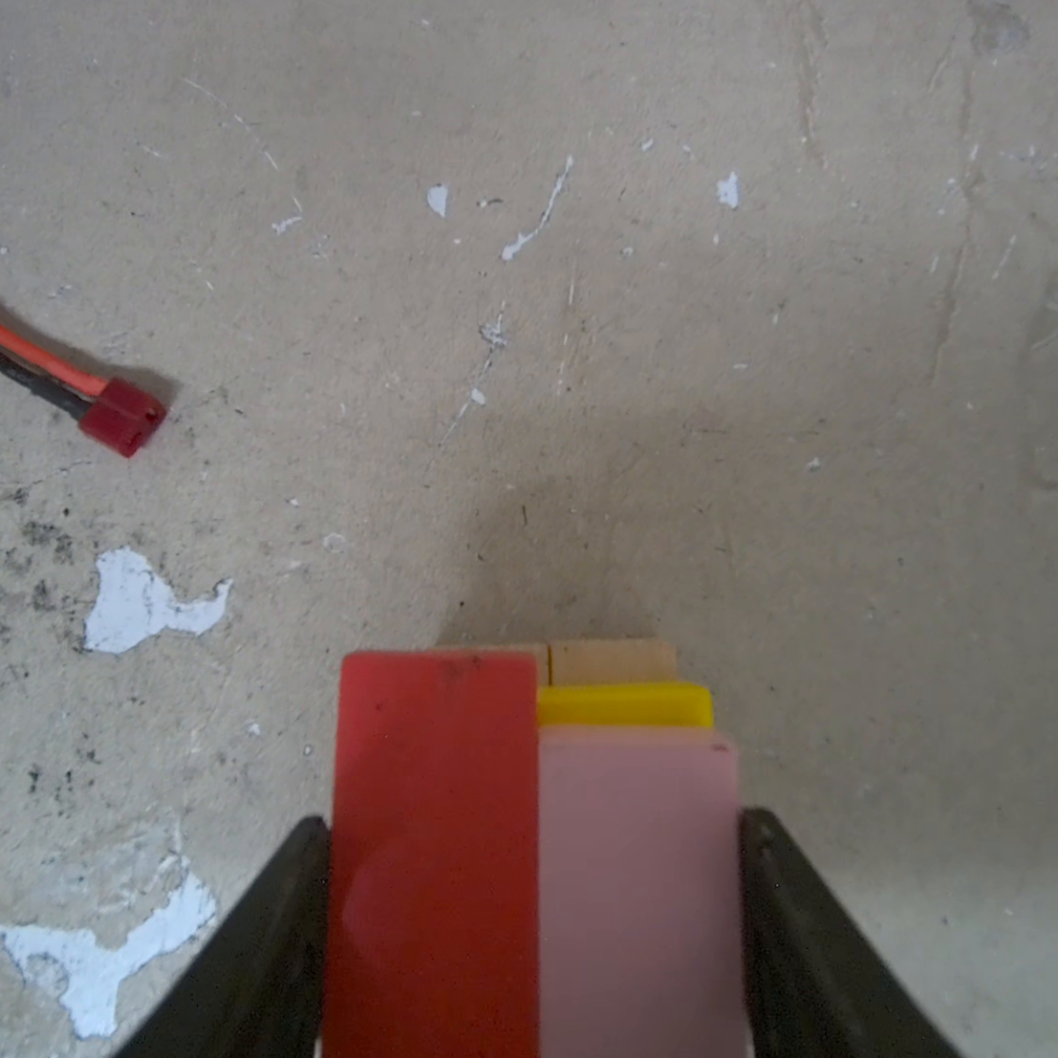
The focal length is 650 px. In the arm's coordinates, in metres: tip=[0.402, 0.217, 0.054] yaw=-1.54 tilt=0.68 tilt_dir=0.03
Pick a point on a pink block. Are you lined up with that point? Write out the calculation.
Pink block: at (636, 789)
Going straight down, the gripper lands at: (516, 858)
Error right in the picture ≈ 0.017 m
Error up in the picture ≈ 0.009 m
Picture right, in the arm's axes = (cos(yaw), sin(yaw)) = (cos(-1.54), sin(-1.54)) = (0.031, -1.000)
Picture up, in the arm's axes = (-sin(yaw), cos(yaw)) = (1.000, 0.031)
Move = error right · picture right + error up · picture up = 0.017 · (0.031, -1.000) + 0.009 · (1.000, 0.031) = (0.010, -0.017) m
Goal = tip + move = (0.402, 0.217) + (0.010, -0.017) = (0.412, 0.200) m
Length of the move = √(0.010² + (-0.017)²) = 0.01972 m
Lined up (within 0.02 m)? 0.01972 < 0.02, so yes
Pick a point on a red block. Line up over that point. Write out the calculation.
Red block: at (433, 865)
Going straight down, the gripper lands at: (516, 858)
Error right in the picture ≈ -0.011 m
Error up in the picture ≈ 0.000 m
Picture right, in the arm's axes = (cos(yaw), sin(yaw)) = (cos(-1.54), sin(-1.54)) = (0.031, -1.000)
Picture up, in the arm's axes = (-sin(yaw), cos(yaw)) = (1.000, 0.031)
Move = error right · picture right + error up · picture up = -0.011 · (0.031, -1.000) + 0.000 · (1.000, 0.031) = (0.000, 0.011) m
Goal = tip + move = (0.402, 0.217) + (0.000, 0.011) = (0.402, 0.228) m
Length of the move = √(0.000² + 0.011²) = 0.011 m
Lined up before moving (within 0.02 m)? 0.011 < 0.02, so yes
